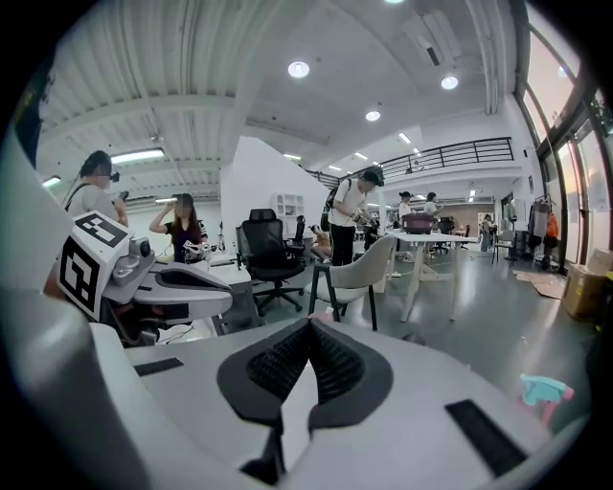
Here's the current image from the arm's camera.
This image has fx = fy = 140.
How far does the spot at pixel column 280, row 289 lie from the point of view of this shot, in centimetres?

Approximately 168.8cm

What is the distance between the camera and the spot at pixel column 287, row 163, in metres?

Approximately 4.229m

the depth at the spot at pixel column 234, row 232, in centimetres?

Approximately 312.9cm

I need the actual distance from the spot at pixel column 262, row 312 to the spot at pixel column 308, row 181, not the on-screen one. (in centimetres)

Approximately 450.5cm

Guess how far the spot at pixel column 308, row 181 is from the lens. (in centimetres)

Approximately 480.1cm

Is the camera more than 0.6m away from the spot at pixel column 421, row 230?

Yes

